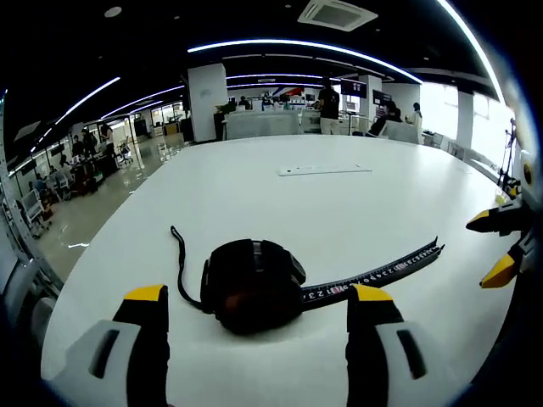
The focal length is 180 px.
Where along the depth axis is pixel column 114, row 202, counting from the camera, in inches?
~77.2 inches

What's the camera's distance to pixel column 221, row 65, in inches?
~153.8 inches

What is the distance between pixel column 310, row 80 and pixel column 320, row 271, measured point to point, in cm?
~687.1 centimetres

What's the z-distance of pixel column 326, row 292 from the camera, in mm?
~169 millimetres

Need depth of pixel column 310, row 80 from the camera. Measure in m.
~5.126 metres

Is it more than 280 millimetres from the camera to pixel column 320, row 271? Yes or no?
no

